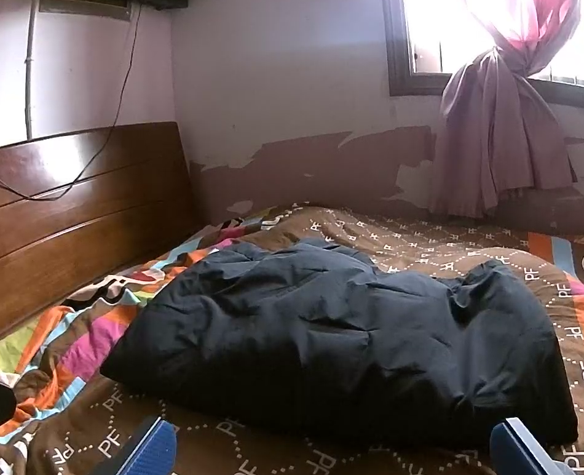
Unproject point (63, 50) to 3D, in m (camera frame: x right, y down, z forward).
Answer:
(-0.781, -0.676, 1.002)

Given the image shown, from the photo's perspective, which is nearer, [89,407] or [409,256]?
[89,407]

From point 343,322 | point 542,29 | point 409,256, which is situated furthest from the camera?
point 542,29

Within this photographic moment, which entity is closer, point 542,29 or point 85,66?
point 542,29

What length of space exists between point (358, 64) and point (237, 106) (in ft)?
1.623

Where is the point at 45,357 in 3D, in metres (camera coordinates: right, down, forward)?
(-0.498, 0.205, 0.608)

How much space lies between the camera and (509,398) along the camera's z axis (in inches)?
10.55

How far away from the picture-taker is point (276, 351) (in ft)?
1.157

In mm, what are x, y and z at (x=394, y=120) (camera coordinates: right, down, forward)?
(339, -415, 1236)

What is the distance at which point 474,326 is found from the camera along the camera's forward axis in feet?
1.231

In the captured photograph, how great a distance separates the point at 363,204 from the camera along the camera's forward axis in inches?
53.27

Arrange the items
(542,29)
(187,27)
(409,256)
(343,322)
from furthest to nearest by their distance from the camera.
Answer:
1. (187,27)
2. (542,29)
3. (409,256)
4. (343,322)

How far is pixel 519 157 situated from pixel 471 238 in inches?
13.03

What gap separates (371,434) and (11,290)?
947mm

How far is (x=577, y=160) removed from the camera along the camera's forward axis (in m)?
0.979

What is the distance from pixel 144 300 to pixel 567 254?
1.076 metres

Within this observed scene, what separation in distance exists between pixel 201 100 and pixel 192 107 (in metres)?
0.053

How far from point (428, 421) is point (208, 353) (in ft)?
0.760

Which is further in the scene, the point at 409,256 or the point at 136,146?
the point at 136,146

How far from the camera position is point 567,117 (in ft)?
3.174

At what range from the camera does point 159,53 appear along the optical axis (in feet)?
4.646

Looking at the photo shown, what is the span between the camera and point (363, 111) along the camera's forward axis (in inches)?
50.02

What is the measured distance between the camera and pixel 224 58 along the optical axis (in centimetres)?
141.2
